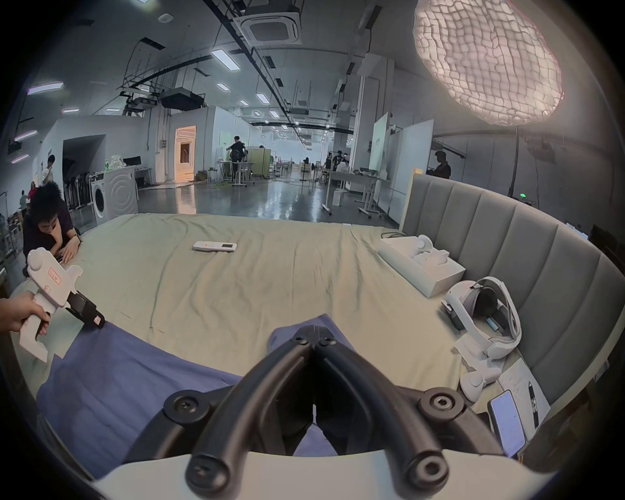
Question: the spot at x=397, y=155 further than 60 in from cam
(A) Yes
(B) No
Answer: A

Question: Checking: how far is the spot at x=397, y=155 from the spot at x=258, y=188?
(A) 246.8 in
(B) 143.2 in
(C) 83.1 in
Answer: B

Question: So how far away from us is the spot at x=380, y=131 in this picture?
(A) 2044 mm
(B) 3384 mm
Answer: B

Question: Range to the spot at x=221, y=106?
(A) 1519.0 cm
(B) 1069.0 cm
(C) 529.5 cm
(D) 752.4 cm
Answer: C

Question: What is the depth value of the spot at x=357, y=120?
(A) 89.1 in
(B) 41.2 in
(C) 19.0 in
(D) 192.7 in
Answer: D

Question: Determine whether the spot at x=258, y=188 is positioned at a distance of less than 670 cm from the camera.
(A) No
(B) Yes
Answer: B

